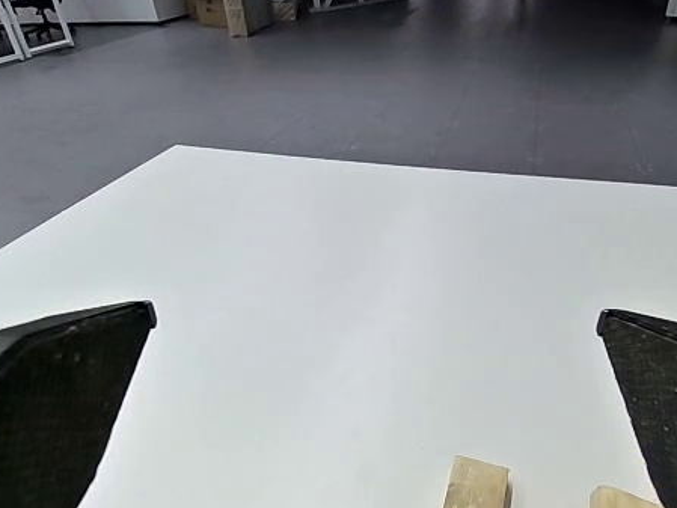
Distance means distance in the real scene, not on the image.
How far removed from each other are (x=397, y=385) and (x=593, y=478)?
10.8cm

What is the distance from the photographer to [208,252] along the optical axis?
0.400 meters

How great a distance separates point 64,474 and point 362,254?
1.009 ft

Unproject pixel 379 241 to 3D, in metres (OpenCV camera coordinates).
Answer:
(0.035, -0.010, 0.385)

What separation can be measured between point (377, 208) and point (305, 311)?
0.495ft

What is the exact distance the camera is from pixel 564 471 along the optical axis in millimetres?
201

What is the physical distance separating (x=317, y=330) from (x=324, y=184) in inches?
8.68

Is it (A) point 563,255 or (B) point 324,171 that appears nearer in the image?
(A) point 563,255

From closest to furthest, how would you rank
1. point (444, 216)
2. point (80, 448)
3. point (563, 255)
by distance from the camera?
point (80, 448) < point (563, 255) < point (444, 216)

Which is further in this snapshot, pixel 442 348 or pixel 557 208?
pixel 557 208

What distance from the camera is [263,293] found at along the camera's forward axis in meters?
0.345

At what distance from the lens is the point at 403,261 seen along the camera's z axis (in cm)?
35.8

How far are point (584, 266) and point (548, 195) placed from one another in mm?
116

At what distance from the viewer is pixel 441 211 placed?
0.416 m

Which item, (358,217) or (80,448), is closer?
(80,448)

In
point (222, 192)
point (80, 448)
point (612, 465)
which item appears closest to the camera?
point (80, 448)

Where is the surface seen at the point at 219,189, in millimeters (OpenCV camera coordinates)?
(-123, -67, 501)

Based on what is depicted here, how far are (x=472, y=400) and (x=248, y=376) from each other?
0.133 meters

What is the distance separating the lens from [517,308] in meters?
0.299

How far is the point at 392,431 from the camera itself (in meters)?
0.233

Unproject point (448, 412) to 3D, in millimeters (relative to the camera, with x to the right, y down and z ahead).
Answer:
(59, 86, 238)

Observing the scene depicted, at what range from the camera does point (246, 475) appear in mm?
225

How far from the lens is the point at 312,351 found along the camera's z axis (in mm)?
288
